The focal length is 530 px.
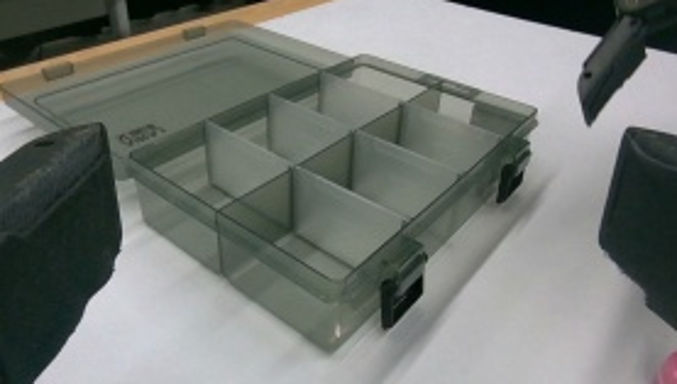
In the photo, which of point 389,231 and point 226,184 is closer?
point 389,231

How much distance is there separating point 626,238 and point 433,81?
10.74 inches

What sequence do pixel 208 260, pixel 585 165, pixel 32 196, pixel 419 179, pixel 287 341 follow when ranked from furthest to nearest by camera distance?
pixel 585 165
pixel 419 179
pixel 208 260
pixel 287 341
pixel 32 196

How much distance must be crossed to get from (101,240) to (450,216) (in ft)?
0.648

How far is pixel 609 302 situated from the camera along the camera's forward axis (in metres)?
0.252

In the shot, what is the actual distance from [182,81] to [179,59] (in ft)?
0.152

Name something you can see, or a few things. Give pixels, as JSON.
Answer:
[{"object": "grey see-through compartment box", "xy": [294, 196]}]

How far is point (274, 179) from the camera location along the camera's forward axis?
9.54 inches

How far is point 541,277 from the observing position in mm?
261

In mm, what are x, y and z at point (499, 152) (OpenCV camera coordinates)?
(84, -21, 280)

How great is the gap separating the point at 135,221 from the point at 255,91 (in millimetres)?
167

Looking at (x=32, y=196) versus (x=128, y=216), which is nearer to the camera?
(x=32, y=196)

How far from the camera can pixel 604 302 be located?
25.1cm

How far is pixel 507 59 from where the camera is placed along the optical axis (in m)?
0.504

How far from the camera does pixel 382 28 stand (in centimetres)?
55.7

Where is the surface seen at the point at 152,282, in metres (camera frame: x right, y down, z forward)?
(-0.085, 0.041, 0.240)

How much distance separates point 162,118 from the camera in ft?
1.192

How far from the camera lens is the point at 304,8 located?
64.4 centimetres
